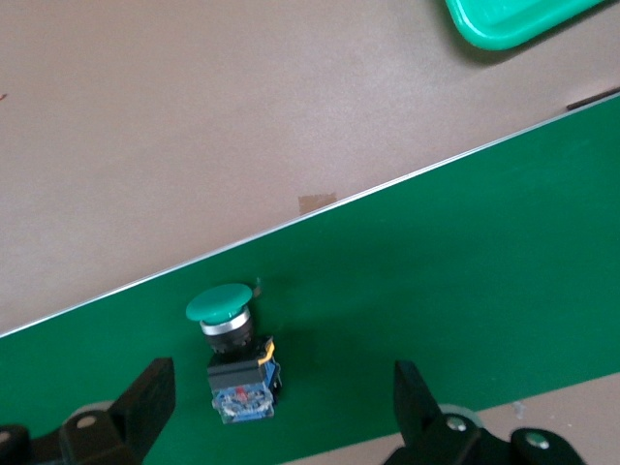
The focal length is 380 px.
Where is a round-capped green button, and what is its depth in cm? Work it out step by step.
Pixel: (218, 304)
Opposite edges: (188, 317), (251, 292)
Size in pixels = √((251 − 188)² + (317 − 292)²) = 68 px
Real size ≈ 3.8 cm
Depth = focal length × real size / size in pixels = 380 × 3.8 / 68 = 21.2 cm
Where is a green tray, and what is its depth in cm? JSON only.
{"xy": [496, 24], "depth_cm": 25.0}
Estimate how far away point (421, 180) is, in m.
0.21
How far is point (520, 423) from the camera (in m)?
0.30
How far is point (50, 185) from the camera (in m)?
0.32
